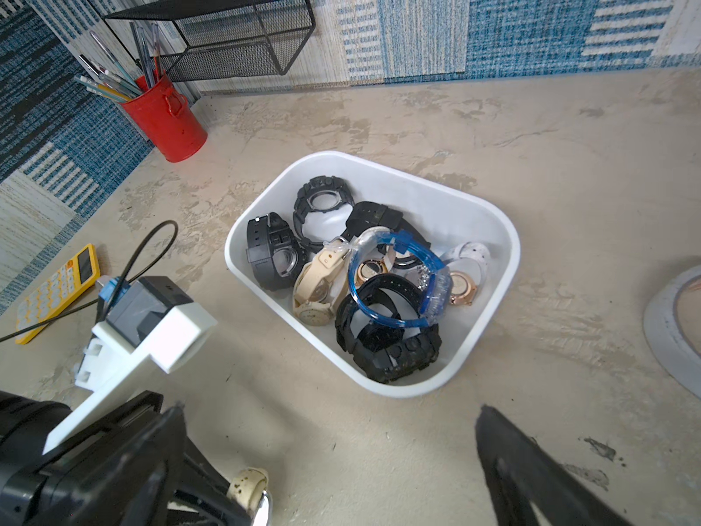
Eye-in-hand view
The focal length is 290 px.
the box at (416, 182)/the point at (301, 18) farther from lens = point at (301, 18)
the point at (302, 195) z distance from camera (millimetres) = 336
the point at (382, 271) camera distance (millimetres) = 279
sensor-to-point at (334, 478) distance (millimetres) = 228
the point at (78, 130) observed depth (millimetres) = 549
estimated 3D distance, the point at (302, 195) to the box at (416, 182) (millimetres) = 131
the point at (265, 329)/the point at (550, 64) farther from lens = point at (550, 64)
